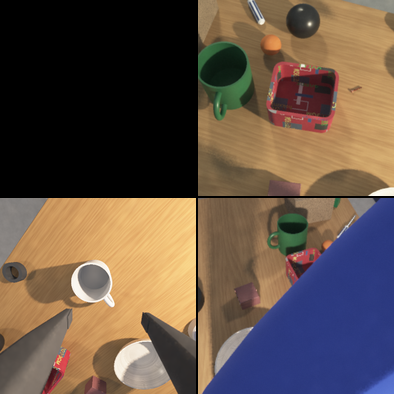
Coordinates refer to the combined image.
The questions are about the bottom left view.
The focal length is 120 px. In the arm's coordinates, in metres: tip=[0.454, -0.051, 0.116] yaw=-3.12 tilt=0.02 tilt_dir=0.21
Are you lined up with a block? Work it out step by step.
Block: at (95, 386)
Spot straight below the gripper: (105, 280)
Error right in the image ≈ -0.009 m
Error up in the image ≈ -0.321 m
Image right, in the arm's axes = (cos(yaw), sin(yaw)) = (cos(-3.12), sin(-3.12)) = (-1.000, -0.022)
Image up, in the arm's axes = (-sin(yaw), cos(yaw)) = (0.022, -1.000)
Move = error right × image right + error up × image up = -0.009 × (-1.000, -0.022) + (-0.321) × (0.022, -1.000) = (0.002, 0.321) m
Goal = tip + move = (0.454, -0.051) + (0.002, 0.321) = (0.456, 0.270) m
Distance to move = √(0.002² + 0.321²) = 0.321 m
Lined up (within 0.02 m)? 0.321 ≥ 0.02, so no
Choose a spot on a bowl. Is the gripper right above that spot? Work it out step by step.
Bowl: at (140, 365)
Spot straight below the gripper: (105, 280)
Error right in the image ≈ 0.122 m
Error up in the image ≈ -0.257 m
Image right, in the arm's axes = (cos(yaw), sin(yaw)) = (cos(-3.12), sin(-3.12)) = (-1.000, -0.022)
Image up, in the arm's axes = (-sin(yaw), cos(yaw)) = (0.022, -1.000)
Move = error right × image right + error up × image up = 0.122 × (-1.000, -0.022) + (-0.257) × (0.022, -1.000) = (-0.128, 0.254) m
Goal = tip + move = (0.454, -0.051) + (-0.128, 0.254) = (0.326, 0.203) m
Distance to move = √((-0.128)² + 0.254²) = 0.284 m
Lined up (within 0.02 m)? 0.284 ≥ 0.02, so no
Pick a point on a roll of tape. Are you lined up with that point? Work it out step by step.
Roll of tape: at (9, 274)
Spot straight below the gripper: (105, 280)
Error right in the image ≈ -0.236 m
Error up in the image ≈ 0.002 m
Image right, in the arm's axes = (cos(yaw), sin(yaw)) = (cos(-3.12), sin(-3.12)) = (-1.000, -0.022)
Image up, in the arm's axes = (-sin(yaw), cos(yaw)) = (0.022, -1.000)
Move = error right × image right + error up × image up = -0.236 × (-1.000, -0.022) + 0.002 × (0.022, -1.000) = (0.236, 0.003) m
Goal = tip + move = (0.454, -0.051) + (0.236, 0.003) = (0.690, -0.048) m
Distance to move = √(0.236² + 0.003²) = 0.236 m
Lined up (within 0.02 m)? 0.236 ≥ 0.02, so no
